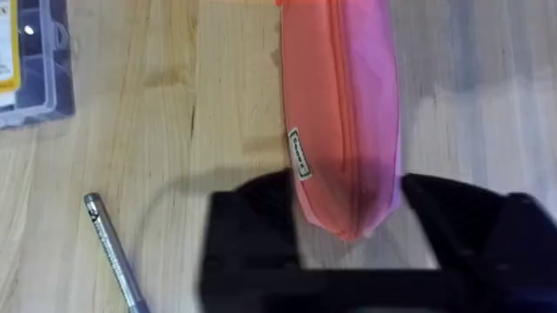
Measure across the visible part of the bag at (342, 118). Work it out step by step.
Real size ≈ 7.9 cm
Edges: (285, 120), (397, 117)
Size in the image = sqrt((397 - 285)^2 + (120 - 117)^2) = 112 px
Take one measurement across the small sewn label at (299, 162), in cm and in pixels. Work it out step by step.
Real size ≈ 3.8 cm
Edges: (290, 131), (305, 179)
Size in the image = sqrt((305 - 290)^2 + (179 - 131)^2) = 50 px
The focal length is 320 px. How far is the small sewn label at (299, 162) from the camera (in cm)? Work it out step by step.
Distance = focal length * real size / size in the image = 320 * 3.8 / 50 = 24.3 cm
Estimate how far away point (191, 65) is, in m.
0.289
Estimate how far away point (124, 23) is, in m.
0.299
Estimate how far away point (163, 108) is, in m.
0.283
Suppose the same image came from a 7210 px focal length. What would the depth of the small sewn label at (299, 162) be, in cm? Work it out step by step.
Distance = focal length * real size / size in the image = 7210 * 3.8 / 50 = 548.0 cm
